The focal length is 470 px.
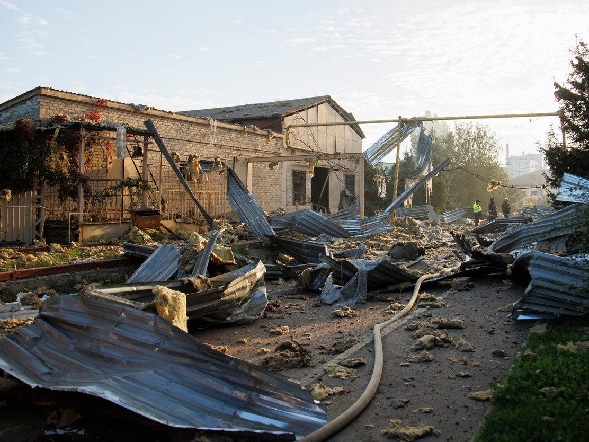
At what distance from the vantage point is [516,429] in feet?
9.82

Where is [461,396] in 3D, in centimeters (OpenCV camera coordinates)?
(134, 141, 380)

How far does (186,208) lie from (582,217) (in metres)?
14.2

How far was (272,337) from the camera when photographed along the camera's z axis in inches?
227

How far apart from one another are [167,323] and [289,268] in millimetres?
5688

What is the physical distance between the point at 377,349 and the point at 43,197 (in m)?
11.1

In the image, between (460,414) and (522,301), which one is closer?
(460,414)

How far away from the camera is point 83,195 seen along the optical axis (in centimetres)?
1338

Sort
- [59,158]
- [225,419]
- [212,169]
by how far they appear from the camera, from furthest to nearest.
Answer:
[212,169] > [59,158] > [225,419]

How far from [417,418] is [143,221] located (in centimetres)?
1119

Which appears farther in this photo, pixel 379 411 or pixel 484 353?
pixel 484 353

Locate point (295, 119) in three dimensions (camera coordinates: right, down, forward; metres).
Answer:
(0.03, -5.17, 23.88)

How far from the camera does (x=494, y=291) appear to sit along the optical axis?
7851mm

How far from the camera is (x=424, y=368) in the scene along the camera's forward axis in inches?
176

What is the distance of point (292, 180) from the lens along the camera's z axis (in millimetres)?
23751

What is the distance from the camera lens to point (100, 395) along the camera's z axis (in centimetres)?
311

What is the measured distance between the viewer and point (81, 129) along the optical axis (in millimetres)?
12550

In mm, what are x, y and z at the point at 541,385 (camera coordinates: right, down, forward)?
(1863, 1239, 3572)

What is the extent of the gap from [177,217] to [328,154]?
5647 millimetres

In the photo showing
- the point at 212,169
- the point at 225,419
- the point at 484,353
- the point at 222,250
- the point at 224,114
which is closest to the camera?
the point at 225,419

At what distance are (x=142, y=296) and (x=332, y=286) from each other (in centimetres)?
364

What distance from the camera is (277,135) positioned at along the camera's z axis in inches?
878
